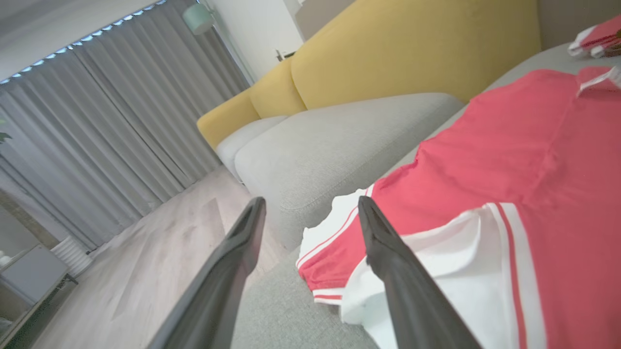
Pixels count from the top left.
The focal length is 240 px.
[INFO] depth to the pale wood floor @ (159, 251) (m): 1.7
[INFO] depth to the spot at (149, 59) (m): 2.8
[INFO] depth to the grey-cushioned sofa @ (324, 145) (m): 0.6
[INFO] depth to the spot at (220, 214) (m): 1.7
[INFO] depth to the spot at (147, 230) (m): 2.4
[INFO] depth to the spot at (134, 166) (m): 3.0
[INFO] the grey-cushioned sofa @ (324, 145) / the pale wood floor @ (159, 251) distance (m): 1.7
